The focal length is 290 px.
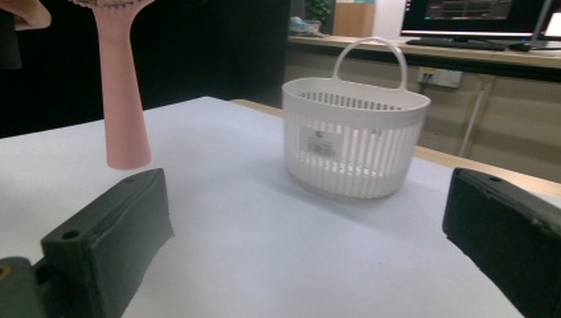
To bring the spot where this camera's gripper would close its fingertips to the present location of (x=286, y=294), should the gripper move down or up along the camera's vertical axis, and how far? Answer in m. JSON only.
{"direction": "down", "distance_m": 0.089}

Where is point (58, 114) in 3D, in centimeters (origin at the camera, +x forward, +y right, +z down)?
(69.6, -54.0, -10.6)

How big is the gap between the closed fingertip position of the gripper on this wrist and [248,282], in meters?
0.133

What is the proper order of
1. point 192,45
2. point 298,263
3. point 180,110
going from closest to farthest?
point 298,263
point 180,110
point 192,45

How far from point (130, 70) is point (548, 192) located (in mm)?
502

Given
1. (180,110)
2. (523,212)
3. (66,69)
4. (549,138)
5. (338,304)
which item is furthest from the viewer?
(549,138)

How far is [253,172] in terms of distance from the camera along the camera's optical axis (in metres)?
0.356

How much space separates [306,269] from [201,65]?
102.6 centimetres

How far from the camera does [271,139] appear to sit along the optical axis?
45.1 cm

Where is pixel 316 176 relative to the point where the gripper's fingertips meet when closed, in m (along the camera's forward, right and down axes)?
(0.200, 0.031, 0.014)

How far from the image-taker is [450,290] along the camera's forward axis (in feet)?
0.675

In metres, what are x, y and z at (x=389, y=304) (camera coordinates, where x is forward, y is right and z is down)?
(0.196, 0.075, 0.100)

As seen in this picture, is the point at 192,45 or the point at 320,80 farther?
the point at 192,45

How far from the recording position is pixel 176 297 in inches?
7.77

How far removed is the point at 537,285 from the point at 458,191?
0.095 feet

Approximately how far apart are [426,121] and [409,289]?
1.371m

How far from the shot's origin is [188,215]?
279 mm

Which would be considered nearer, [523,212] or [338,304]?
[523,212]

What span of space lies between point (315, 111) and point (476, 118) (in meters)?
1.316

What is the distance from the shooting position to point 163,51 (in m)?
0.958

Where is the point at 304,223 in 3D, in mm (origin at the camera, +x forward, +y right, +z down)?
(271, 23, 61)

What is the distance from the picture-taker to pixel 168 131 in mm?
476

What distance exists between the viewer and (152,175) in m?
0.082

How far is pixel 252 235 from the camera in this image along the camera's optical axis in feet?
0.837

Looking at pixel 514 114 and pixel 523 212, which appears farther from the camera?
pixel 514 114

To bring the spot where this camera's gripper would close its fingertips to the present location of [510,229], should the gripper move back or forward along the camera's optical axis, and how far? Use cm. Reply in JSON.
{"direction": "back", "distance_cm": 4.2}

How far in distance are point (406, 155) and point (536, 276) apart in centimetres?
24.5
